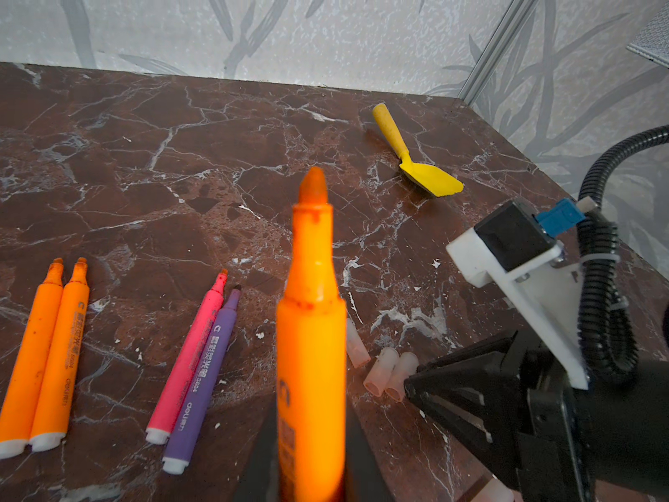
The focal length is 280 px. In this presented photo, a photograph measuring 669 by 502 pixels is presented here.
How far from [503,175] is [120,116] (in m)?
0.602

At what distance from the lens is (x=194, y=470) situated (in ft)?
0.544

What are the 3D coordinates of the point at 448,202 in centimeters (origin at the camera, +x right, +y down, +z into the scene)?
(16.3, -6.6, 42.5)

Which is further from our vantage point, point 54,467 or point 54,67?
point 54,67

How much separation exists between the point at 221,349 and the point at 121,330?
0.250 ft

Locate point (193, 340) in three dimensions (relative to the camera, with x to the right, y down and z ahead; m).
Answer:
(-0.102, 0.060, 0.195)

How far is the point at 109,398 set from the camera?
17.1 cm

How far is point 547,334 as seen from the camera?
0.150m

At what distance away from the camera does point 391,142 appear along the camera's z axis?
462mm

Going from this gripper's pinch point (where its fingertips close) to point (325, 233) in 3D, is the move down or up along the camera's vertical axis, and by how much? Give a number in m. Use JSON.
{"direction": "up", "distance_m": 0.054}

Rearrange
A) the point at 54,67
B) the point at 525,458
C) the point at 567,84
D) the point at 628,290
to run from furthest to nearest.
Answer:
the point at 567,84
the point at 628,290
the point at 54,67
the point at 525,458

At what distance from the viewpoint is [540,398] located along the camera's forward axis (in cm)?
13.5

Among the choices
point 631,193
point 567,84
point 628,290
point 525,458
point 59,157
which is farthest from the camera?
point 567,84

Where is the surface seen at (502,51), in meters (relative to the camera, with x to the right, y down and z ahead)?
(0.391, -0.437, 0.691)

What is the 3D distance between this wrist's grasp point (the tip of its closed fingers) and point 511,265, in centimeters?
12.7

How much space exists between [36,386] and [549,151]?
0.856m

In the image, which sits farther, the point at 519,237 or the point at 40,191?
the point at 40,191

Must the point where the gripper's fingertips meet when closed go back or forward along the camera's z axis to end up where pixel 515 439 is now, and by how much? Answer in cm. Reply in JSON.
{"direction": "forward", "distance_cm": 5.7}

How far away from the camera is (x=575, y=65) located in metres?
0.592

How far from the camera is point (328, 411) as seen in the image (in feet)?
0.185

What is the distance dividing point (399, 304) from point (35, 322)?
285 millimetres

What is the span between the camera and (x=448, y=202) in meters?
0.426

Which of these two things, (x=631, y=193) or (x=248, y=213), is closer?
(x=248, y=213)

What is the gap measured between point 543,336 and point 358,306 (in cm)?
14.7

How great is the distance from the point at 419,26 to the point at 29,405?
0.756 meters

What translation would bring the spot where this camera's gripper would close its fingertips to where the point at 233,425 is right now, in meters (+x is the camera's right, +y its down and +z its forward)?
(-0.060, 0.060, 0.092)

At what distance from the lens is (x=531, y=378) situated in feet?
0.541
